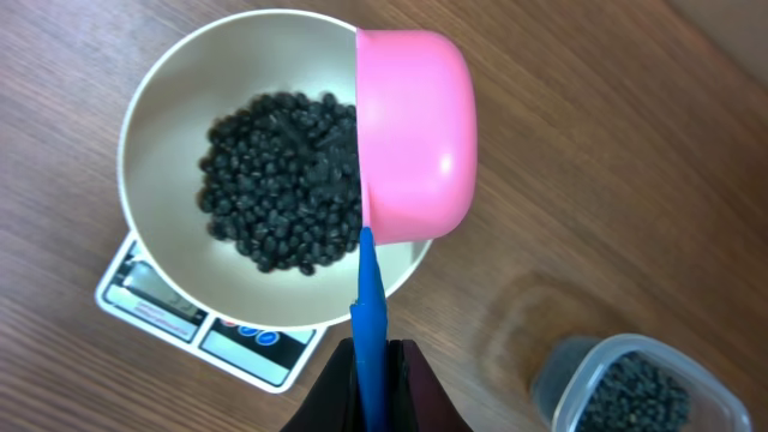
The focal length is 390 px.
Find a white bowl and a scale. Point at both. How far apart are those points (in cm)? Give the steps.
White bowl: pixel (276, 49), depth ~ 22.5 cm
Scale: pixel (262, 355), depth ~ 28.6 cm
Difference in the image plane ~ 20.2 cm
Depth difference = 28.6 - 22.5 = 6.1 cm
Distance = sqrt(difference in the image plane**2 + depth difference**2) = sqrt(20.2**2 + 6.1**2) = 21.1 cm
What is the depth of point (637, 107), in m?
0.359
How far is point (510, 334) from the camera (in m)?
0.343
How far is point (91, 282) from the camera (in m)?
0.280
